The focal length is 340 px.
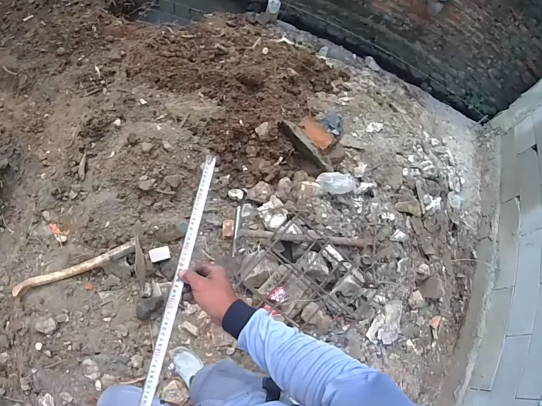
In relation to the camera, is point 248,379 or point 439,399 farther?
point 439,399

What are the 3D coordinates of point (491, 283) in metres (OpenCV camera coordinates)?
(1.425, 0.502, 1.765)

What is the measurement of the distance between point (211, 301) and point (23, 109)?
5.880 feet

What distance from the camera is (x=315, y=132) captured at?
5.246 feet

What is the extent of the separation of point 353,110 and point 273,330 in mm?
1645

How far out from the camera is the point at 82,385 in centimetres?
107.8

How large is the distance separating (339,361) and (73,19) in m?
2.317

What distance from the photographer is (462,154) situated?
2251 mm

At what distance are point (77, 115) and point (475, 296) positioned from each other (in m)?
2.666

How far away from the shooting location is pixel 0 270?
1138 millimetres

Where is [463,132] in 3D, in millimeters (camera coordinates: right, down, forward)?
(1614, -537, 2415)

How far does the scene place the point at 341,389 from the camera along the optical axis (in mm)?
367

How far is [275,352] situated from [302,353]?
42 millimetres

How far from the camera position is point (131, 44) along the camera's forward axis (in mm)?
1804

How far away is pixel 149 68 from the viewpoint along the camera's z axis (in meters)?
1.569

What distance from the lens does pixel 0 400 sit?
94.8 centimetres

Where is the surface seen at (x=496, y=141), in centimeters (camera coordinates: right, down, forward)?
(170.5, -40.9, 207.1)

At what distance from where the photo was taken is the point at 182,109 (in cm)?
152.4

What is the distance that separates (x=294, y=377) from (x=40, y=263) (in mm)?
1306
